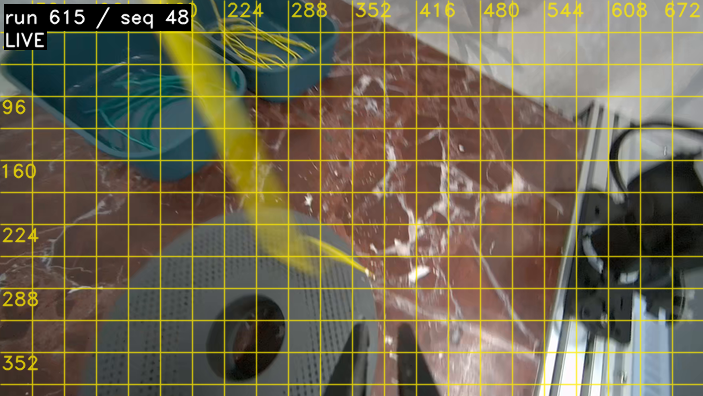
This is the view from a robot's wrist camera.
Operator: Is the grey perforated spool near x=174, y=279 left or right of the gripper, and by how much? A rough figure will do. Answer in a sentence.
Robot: It comes to 163mm left.
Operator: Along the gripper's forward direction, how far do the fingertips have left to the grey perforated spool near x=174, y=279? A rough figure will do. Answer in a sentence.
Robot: It's 101mm.
